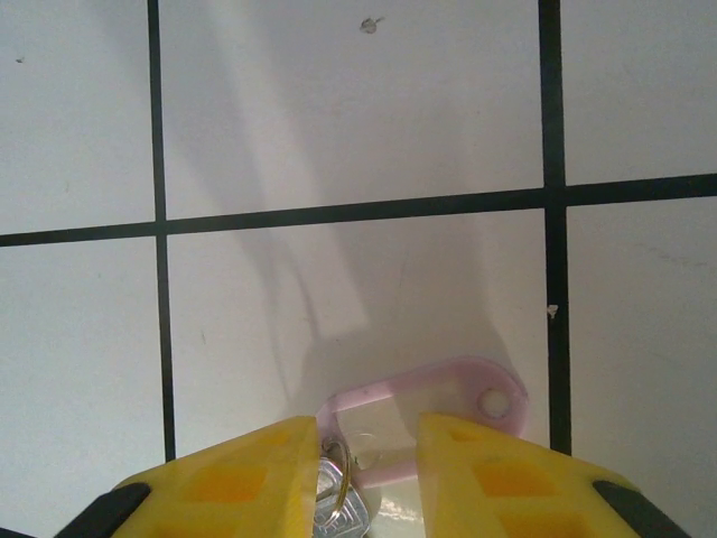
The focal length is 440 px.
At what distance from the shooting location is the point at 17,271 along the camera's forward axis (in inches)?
5.69

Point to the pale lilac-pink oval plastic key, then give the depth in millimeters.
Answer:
[448, 392], 94 millimeters

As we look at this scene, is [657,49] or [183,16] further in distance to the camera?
[183,16]

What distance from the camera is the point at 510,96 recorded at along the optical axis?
0.289 ft

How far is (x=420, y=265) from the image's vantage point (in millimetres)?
96

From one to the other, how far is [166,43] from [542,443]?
13.5 cm

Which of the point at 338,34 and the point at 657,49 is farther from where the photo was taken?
the point at 338,34

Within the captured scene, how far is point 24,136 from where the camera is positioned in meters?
0.141

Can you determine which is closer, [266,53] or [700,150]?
[700,150]

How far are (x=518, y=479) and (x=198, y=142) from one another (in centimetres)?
10.6

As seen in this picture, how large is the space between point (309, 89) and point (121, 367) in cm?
9.5

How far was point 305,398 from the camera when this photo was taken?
107mm

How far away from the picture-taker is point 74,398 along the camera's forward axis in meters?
0.136

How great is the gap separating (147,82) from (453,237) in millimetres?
95

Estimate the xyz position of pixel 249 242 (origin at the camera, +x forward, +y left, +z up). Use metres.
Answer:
(0.111, 0.027, 0.008)

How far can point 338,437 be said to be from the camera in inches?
4.08

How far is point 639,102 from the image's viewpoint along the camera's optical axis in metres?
0.080

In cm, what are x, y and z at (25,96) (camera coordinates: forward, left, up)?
(14.1, 10.7, 5.7)
